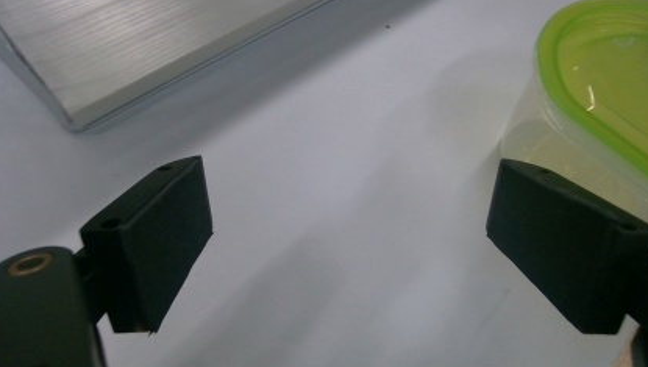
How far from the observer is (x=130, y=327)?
0.072 meters

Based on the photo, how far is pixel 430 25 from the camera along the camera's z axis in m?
0.234

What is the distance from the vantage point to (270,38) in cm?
21.5

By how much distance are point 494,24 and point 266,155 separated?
193mm

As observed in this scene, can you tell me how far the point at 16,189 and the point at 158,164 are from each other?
0.062 m

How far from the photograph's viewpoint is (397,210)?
161mm

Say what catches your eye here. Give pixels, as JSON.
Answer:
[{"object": "green-lidded tub", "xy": [597, 97]}]

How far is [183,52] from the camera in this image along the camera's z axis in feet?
0.601

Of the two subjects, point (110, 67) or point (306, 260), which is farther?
point (110, 67)

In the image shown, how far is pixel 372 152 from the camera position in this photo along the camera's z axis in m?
0.176

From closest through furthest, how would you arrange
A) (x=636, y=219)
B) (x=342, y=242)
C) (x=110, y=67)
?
1. (x=636, y=219)
2. (x=342, y=242)
3. (x=110, y=67)

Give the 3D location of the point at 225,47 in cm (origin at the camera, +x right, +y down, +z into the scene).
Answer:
(-5.6, -7.8, 19.4)

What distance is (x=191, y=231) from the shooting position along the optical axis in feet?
0.296

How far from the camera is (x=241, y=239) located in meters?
0.148

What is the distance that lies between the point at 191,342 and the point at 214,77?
0.458 feet

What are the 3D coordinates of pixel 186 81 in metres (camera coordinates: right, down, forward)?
(-0.077, -0.057, 0.191)

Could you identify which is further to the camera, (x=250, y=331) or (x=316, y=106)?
(x=316, y=106)

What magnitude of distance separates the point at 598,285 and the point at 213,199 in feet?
0.460
